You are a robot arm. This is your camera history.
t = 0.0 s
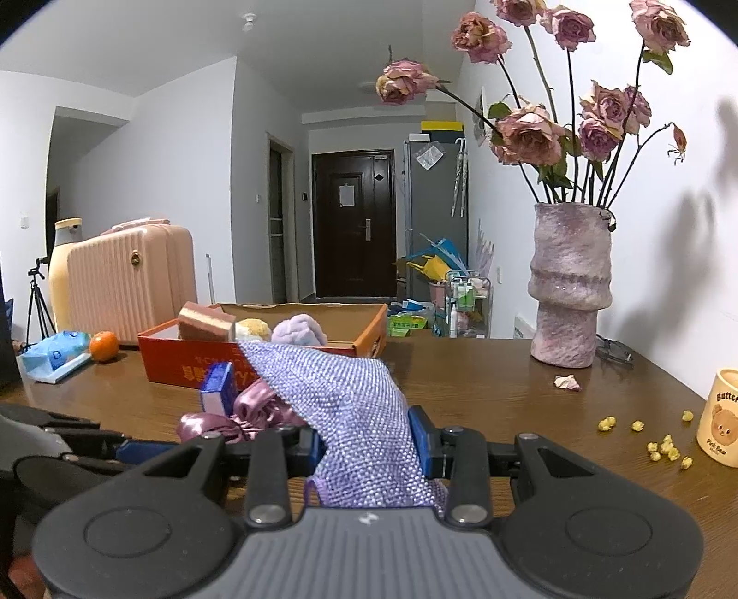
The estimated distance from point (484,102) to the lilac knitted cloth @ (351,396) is 2.3 meters.
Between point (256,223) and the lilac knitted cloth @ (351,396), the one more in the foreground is the lilac knitted cloth @ (351,396).
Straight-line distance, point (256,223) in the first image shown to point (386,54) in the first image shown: 2.1 meters.
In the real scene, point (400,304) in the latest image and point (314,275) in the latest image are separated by 2.2 meters, point to point.
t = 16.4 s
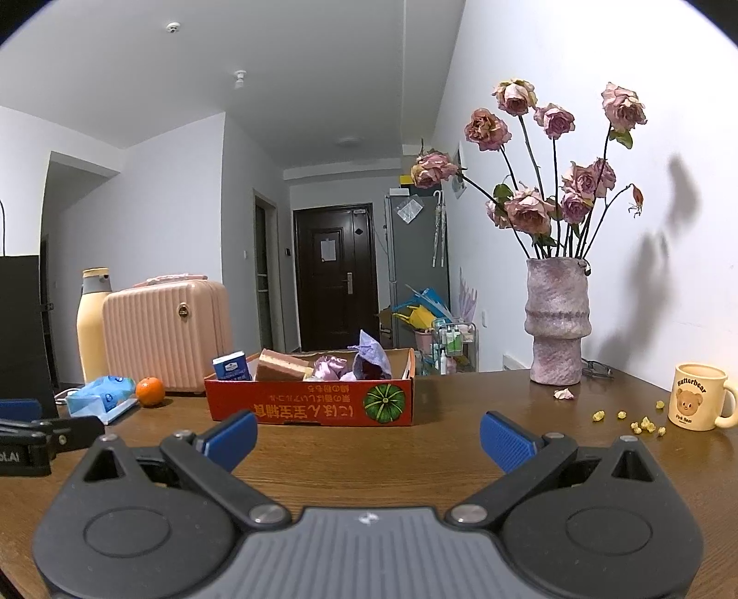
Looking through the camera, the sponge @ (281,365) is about 0.5 meters away.
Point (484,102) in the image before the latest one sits 1.7 meters from the camera.
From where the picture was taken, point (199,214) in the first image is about 2.6 meters away.
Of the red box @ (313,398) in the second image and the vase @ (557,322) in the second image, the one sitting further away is the vase.
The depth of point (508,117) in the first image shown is 0.3 meters.
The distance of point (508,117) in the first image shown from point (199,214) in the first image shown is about 3.0 meters.
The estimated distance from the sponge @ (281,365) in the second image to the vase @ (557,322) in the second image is 0.5 meters.
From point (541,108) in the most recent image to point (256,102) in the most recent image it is 3.1 meters.
